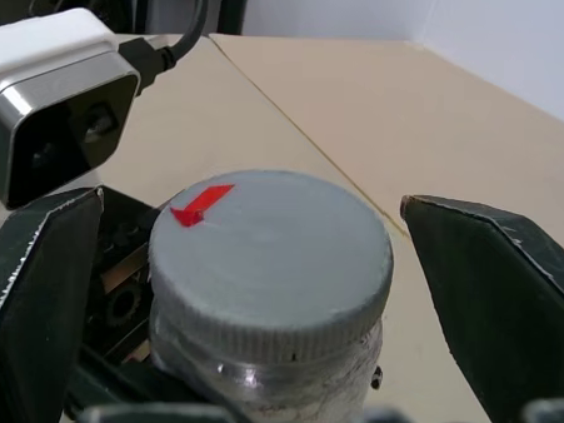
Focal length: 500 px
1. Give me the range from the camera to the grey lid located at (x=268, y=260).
about 8.2 cm
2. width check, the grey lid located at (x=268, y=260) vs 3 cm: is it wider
yep
